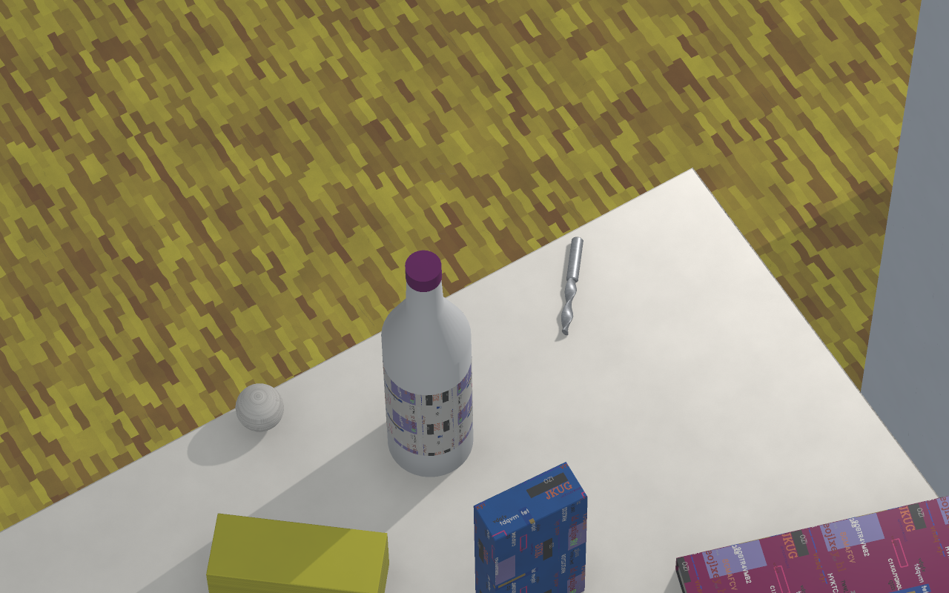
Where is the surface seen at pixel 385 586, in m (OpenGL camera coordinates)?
(-0.077, -0.251, -3.410)

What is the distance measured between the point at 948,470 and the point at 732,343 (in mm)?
699

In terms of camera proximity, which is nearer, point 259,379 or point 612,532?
point 612,532

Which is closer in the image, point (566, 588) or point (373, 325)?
point (566, 588)

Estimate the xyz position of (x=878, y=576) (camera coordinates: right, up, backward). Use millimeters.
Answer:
(347, -241, -3390)

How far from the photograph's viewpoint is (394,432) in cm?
342.6

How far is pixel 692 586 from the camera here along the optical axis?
11.111 feet

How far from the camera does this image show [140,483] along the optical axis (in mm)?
3468

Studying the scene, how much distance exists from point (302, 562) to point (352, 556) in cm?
4.3

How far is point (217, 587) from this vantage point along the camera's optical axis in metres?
3.375

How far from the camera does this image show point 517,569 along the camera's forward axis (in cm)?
330.5

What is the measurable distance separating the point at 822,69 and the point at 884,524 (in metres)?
1.267

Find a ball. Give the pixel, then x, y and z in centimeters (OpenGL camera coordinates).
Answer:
[259, 407], at (-18.8, -9.7, -345.9)

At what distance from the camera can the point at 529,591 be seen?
132.01 inches

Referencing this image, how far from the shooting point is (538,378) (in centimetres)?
351.7

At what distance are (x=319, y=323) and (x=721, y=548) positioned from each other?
111.0 cm

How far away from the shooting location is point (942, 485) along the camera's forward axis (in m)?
4.199

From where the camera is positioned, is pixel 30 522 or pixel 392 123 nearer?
pixel 30 522
